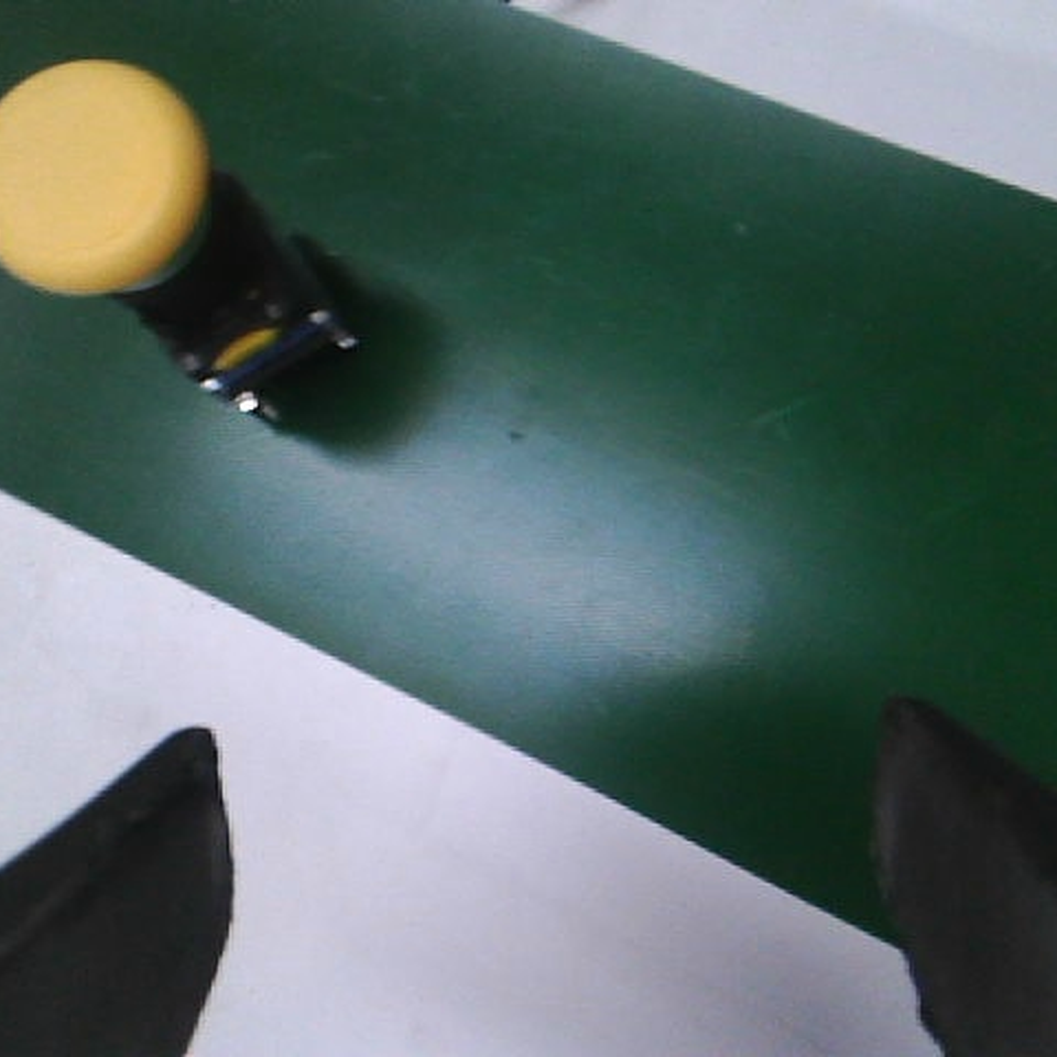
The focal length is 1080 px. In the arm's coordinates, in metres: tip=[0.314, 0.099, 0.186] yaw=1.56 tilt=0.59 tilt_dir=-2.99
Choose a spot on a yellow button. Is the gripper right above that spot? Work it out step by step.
Yellow button: at (86, 179)
Going straight down, the gripper lands at: (621, 774)
Error right in the image: about -0.070 m
Error up in the image: about 0.088 m
Image right, in the arm's axes = (cos(yaw), sin(yaw)) = (cos(1.56), sin(1.56)) = (0.011, 1.000)
Image up, in the arm's axes = (-sin(yaw), cos(yaw)) = (-1.000, 0.011)
Move = error right * image right + error up * image up = -0.070 * (0.011, 1.000) + 0.088 * (-1.000, 0.011) = (-0.089, -0.069) m
New position = tip + move = (0.314, 0.099) + (-0.089, -0.069) = (0.225, 0.030) m
Distance to move = sqrt((-0.089)^2 + (-0.069)^2) = 0.113 m
Lined up (within 0.02 m)? 0.113 >= 0.02, so no
